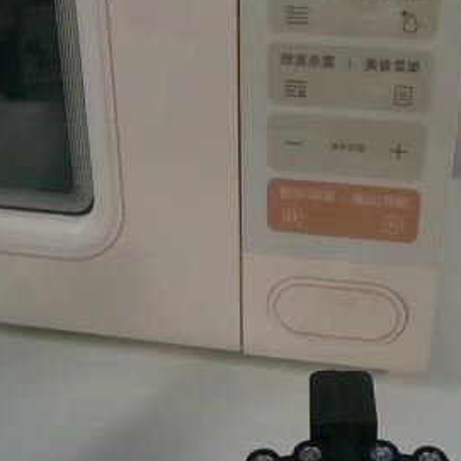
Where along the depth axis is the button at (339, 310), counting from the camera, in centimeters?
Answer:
28 centimeters
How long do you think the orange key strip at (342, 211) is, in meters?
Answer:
0.06 meters
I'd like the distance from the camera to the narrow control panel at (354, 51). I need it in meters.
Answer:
0.24 meters
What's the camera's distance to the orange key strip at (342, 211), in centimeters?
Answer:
26 centimeters
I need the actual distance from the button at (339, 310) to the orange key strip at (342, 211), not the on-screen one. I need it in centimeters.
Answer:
5 centimeters
